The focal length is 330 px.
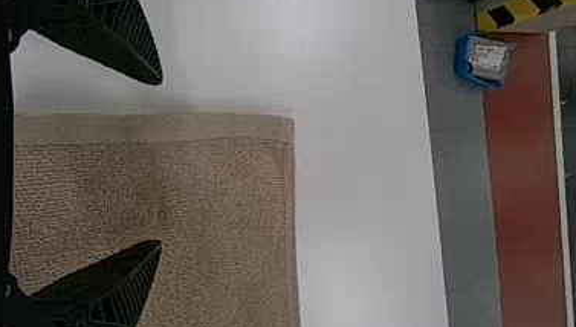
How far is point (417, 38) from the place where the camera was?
31.7cm

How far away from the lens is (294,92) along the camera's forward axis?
0.249 meters

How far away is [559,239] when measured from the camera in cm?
227.2

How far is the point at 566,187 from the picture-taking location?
2.324 m

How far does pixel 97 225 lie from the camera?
0.596 ft

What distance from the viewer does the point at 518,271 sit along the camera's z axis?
200.3 centimetres

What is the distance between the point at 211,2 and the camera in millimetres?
216

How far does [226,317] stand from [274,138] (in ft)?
0.416

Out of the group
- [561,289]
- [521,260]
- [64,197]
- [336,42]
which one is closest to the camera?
[64,197]

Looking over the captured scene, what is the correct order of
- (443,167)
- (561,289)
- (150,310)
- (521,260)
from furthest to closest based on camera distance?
(561,289) > (521,260) > (443,167) > (150,310)

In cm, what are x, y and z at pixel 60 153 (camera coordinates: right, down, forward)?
(-11.9, -0.5, 17.2)

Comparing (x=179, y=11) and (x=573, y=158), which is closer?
(x=179, y=11)

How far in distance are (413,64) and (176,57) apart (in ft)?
0.721

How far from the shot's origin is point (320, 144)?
0.262 metres

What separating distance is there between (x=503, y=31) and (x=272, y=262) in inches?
88.66

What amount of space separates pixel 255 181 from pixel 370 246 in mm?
127

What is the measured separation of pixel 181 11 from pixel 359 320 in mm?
276

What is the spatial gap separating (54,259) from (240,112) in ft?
0.444

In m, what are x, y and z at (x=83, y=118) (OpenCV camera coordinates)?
(-0.110, -0.024, 0.177)

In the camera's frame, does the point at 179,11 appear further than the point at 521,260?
No

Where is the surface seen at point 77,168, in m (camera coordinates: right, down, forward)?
(-0.112, 0.003, 0.176)

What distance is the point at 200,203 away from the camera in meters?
0.212

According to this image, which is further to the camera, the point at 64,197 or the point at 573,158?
the point at 573,158
